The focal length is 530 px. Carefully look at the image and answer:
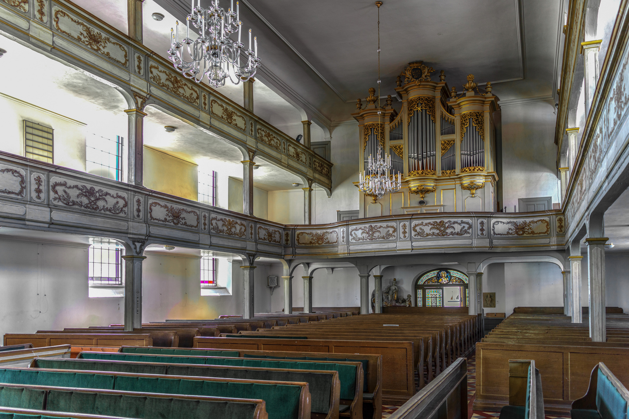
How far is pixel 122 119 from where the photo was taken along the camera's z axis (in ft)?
45.6

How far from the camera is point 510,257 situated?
1602cm

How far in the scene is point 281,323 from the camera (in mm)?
13734

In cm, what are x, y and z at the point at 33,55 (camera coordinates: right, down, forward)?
(-538, -296, 1019)

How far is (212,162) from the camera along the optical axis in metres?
18.5

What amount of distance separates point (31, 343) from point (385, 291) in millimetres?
14411

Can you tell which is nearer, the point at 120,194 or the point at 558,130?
the point at 120,194

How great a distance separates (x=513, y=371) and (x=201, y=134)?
38.7 feet

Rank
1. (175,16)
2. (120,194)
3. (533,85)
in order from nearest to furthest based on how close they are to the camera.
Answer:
(120,194) → (175,16) → (533,85)

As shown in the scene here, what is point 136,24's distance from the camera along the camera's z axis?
1138 centimetres

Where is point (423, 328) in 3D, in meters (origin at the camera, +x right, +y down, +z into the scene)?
(2.07, 2.26, 10.06)

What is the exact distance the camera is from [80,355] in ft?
18.7

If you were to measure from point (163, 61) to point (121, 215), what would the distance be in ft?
12.5

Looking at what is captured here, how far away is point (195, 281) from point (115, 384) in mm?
15224

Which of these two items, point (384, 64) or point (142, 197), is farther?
point (384, 64)

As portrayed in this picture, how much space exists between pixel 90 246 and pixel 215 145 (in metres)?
4.60

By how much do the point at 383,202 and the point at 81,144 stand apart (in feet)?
32.4

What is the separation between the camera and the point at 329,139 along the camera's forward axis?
70.7 feet

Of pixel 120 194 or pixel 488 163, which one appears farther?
pixel 488 163

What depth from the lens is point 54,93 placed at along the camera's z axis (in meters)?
12.1

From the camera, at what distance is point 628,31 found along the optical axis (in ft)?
14.4

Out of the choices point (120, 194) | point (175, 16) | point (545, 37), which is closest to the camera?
point (120, 194)

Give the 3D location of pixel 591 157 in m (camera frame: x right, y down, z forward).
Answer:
(3.75, -0.70, 7.17)
